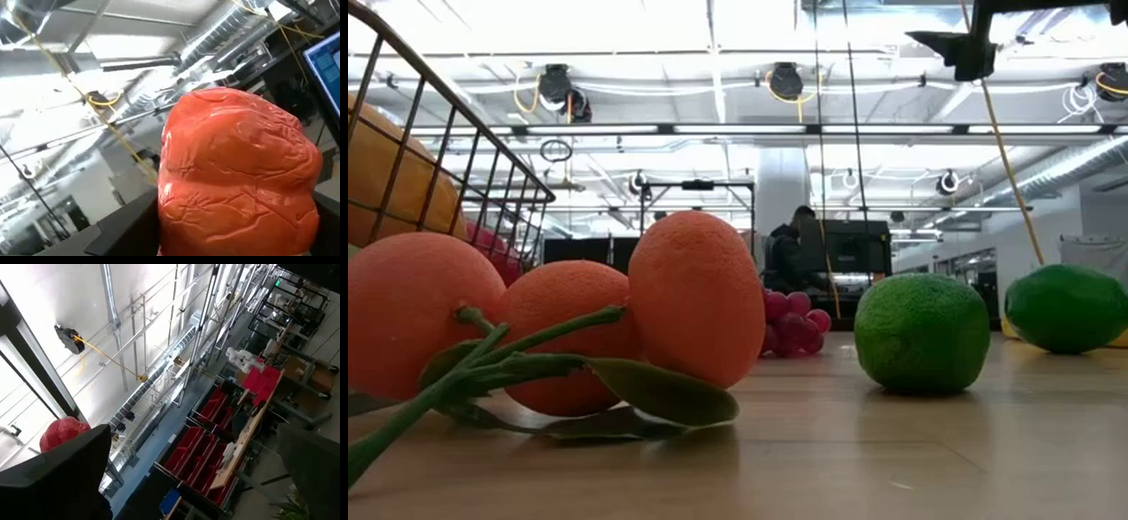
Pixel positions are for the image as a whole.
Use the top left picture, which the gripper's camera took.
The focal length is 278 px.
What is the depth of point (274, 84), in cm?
548.9
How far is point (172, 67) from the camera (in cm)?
451.3
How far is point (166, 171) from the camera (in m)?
0.094
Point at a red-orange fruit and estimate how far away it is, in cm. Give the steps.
Position in the image: (237, 193)
Endpoints: (157, 189), (314, 204)
Apparent size = sqrt((314 - 157)^2 + (204 - 189)^2) = 158 px
Actual size ≈ 5.2 cm
Depth = focal length * actual size / apparent size = 278 * 5.2 / 158 = 9.1 cm
